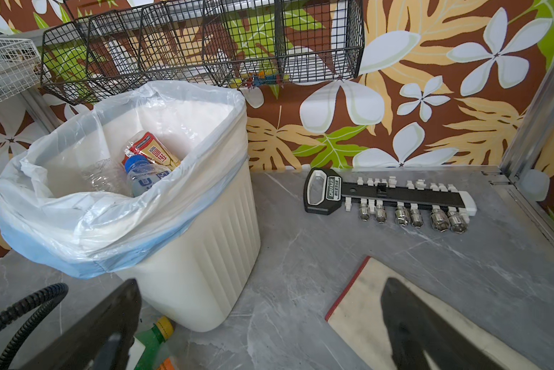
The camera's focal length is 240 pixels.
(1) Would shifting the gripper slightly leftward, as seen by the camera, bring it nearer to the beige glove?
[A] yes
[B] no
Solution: [B] no
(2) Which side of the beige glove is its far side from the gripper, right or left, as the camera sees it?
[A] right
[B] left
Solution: [A] right
